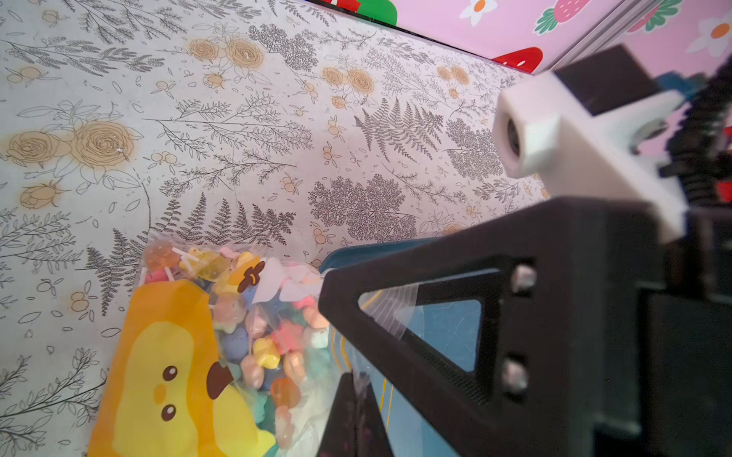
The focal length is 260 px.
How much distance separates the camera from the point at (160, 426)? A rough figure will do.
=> Roughly 140 mm.
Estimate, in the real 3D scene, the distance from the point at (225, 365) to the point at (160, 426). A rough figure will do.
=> Roughly 40 mm.
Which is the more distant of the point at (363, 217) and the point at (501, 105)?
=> The point at (363, 217).
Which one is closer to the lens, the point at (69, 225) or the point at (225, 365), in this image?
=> The point at (225, 365).
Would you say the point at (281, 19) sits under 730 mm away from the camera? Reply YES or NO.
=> YES.
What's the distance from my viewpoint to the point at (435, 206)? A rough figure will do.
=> Roughly 326 mm.
